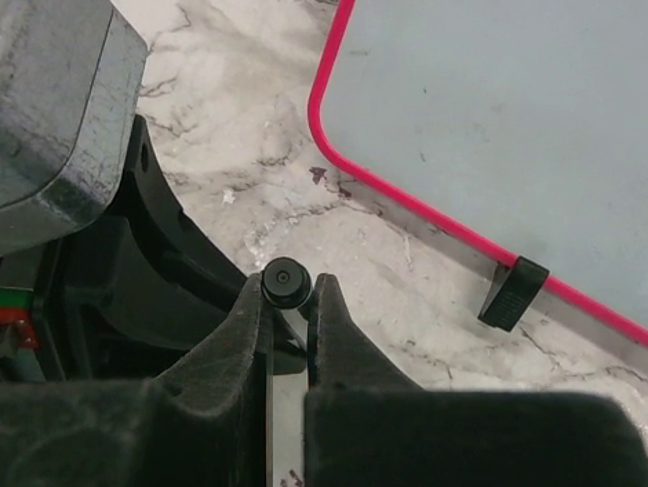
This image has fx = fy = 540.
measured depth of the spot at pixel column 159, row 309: 145 mm.
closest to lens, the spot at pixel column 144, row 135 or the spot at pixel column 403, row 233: The spot at pixel column 144, row 135.
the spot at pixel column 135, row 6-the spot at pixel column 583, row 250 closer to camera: The spot at pixel column 583, row 250.
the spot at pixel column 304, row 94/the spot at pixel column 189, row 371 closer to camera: The spot at pixel column 189, row 371.
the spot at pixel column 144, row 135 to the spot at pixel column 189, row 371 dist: 77 mm.
